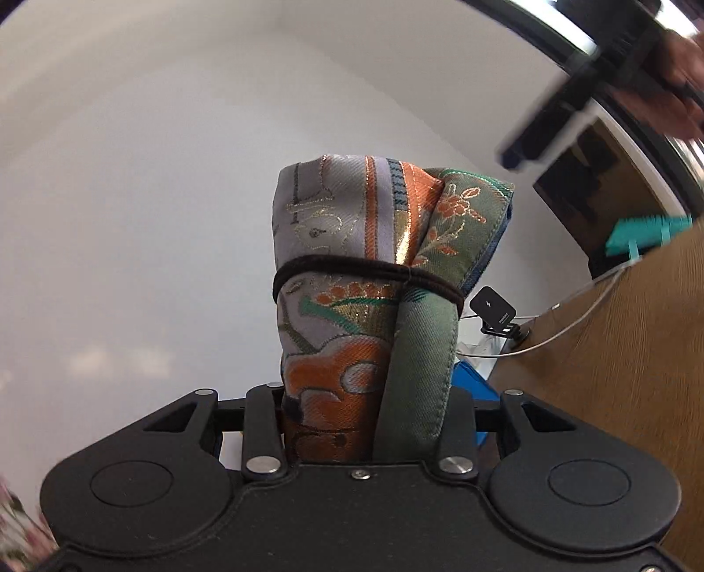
The distance from the camera to the rolled brocade shopping bag at pixel (374, 282) is 0.084 m.
From the viewpoint of this photo, the surface at (249, 250) is 0.844 m away.
From where the picture was taken, the surface at (235, 210) is about 0.881 m away.
